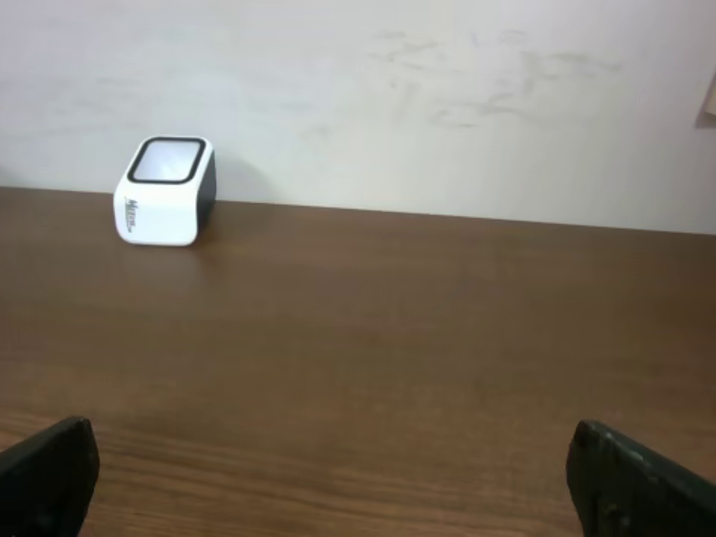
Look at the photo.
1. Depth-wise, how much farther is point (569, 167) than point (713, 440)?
25.7 centimetres
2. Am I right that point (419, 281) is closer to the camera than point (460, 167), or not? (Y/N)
Y
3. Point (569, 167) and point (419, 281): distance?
25.2 centimetres
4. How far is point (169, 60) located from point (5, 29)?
20.4 centimetres
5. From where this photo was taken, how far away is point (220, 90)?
56.9 centimetres
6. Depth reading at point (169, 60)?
55.7 centimetres
